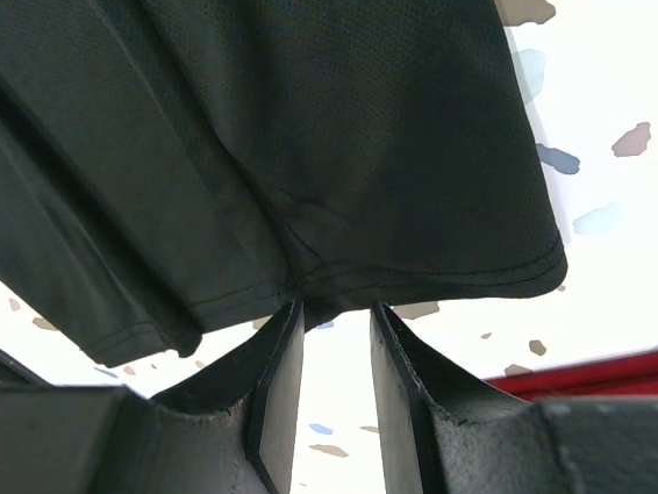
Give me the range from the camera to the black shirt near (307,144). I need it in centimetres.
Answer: 14.7
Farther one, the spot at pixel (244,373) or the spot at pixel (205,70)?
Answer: spot at pixel (205,70)
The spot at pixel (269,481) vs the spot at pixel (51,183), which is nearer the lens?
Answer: spot at pixel (269,481)
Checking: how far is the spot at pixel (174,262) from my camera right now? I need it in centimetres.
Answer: 19.9
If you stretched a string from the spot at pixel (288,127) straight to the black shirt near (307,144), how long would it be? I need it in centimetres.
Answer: 0.8
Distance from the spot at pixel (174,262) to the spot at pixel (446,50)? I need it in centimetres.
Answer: 13.8
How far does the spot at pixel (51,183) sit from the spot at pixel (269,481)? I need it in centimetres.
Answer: 15.0
